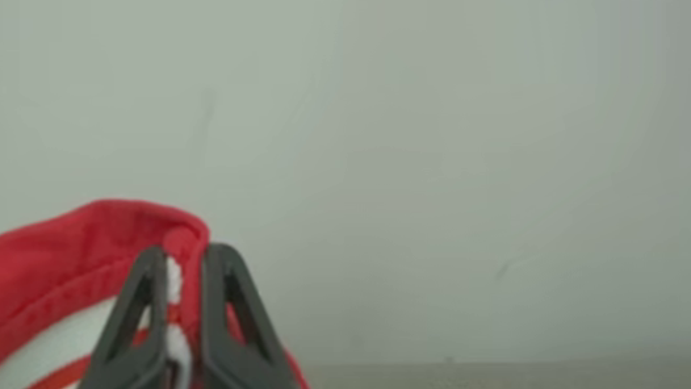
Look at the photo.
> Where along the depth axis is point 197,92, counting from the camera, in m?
0.467 metres
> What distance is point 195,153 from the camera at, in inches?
18.8 inches
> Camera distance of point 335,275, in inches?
21.4 inches
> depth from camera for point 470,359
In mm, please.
606 millimetres
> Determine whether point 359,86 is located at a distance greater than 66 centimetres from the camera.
No
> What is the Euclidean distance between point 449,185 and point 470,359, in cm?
16.4 centimetres
